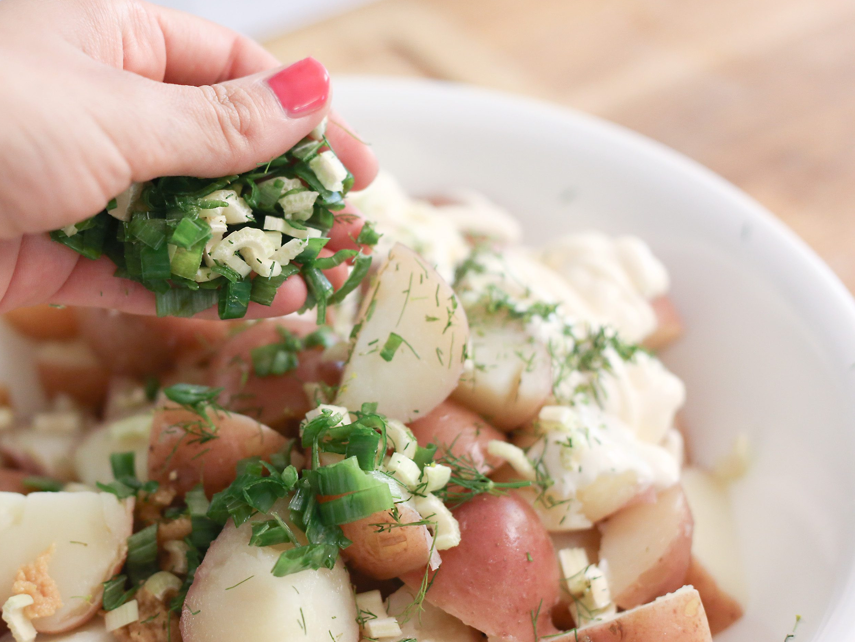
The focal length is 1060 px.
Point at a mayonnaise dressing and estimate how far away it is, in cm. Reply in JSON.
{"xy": [584, 307], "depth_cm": 33.0}
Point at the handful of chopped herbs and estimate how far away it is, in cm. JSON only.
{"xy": [228, 233], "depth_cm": 25.0}
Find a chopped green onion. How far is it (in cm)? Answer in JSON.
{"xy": [357, 505], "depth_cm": 23.5}
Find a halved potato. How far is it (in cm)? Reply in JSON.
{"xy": [32, 535], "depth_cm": 25.6}
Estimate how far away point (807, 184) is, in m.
0.400
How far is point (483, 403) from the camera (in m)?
0.277
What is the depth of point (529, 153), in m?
0.370
